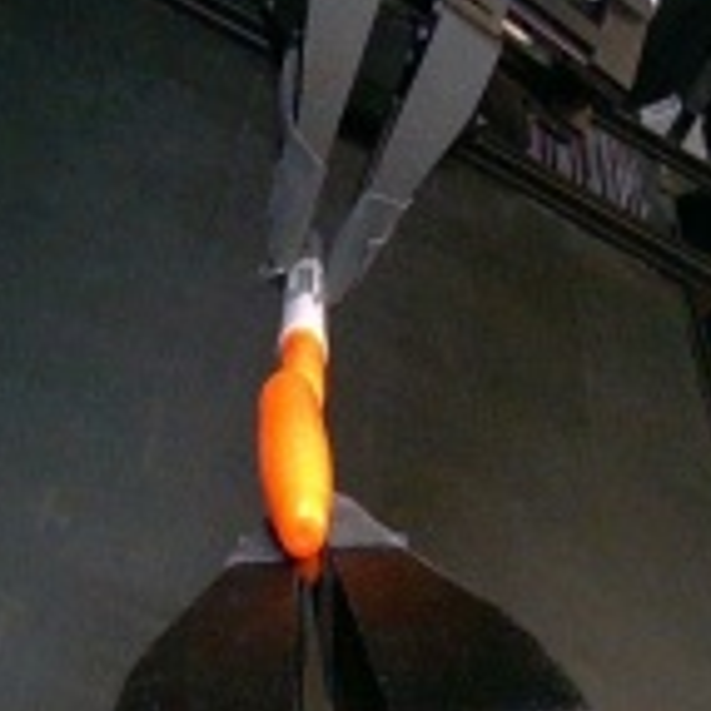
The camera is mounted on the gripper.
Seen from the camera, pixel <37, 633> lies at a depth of 0.32 meters.
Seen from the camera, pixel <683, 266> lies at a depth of 0.74 meters.
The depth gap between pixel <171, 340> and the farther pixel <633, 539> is 0.07 meters.
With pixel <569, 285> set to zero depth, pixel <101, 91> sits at -0.11 meters.
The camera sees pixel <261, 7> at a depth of 0.69 meters.
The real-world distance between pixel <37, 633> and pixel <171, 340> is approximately 0.16 meters.
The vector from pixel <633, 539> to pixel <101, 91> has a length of 0.43 meters.
